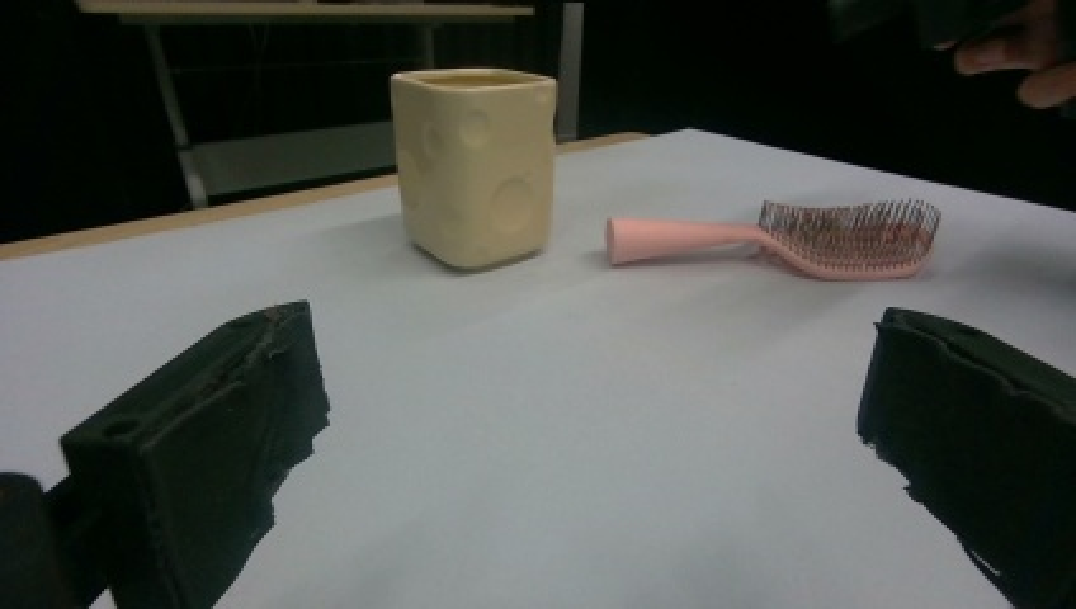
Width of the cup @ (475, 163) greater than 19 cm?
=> nope
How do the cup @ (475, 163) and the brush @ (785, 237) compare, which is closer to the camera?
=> I'd say the cup.
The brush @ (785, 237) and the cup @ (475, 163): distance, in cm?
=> About 20.9 cm.
